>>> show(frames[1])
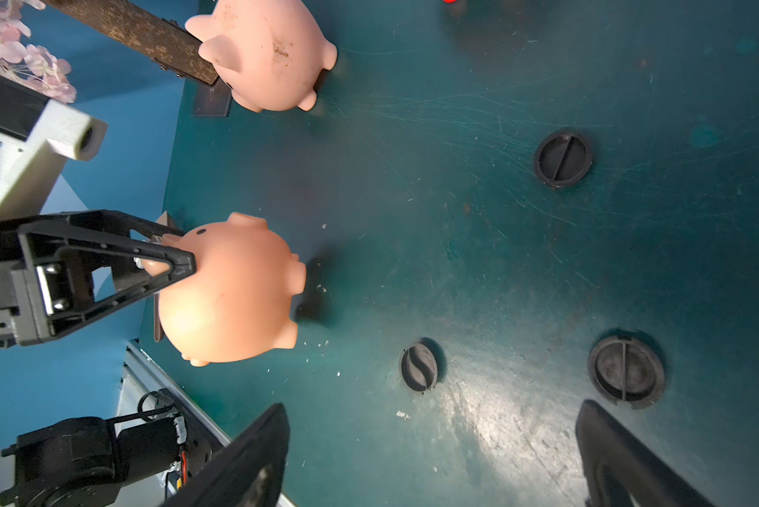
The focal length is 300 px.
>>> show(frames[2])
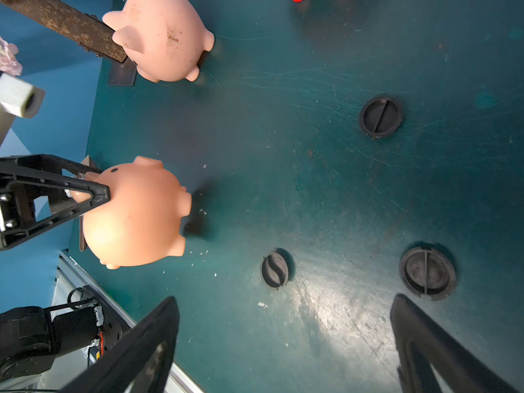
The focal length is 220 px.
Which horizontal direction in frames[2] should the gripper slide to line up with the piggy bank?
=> left
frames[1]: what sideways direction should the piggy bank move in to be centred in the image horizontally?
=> right
